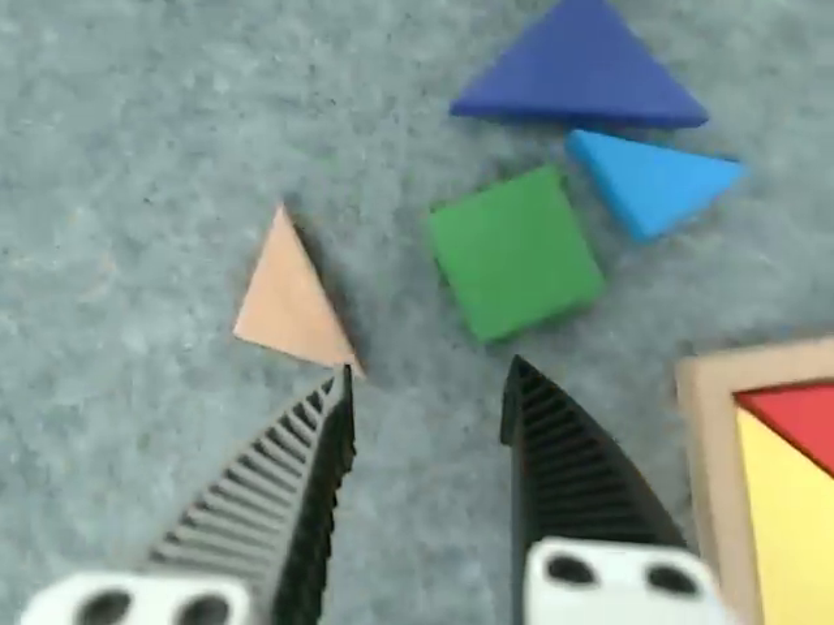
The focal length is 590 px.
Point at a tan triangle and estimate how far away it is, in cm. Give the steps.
Location: (288, 306)
Edge pixels: (233, 331), (322, 288)
Size in pixels = sqrt((322 - 233)**2 + (331 - 288)**2) = 99 px
True size ~ 2.4 cm
Depth = focal length * true size / size in pixels = 590 * 2.4 / 99 = 14.3 cm
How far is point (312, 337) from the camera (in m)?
0.144
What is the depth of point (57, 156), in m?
0.150
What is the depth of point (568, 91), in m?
0.150
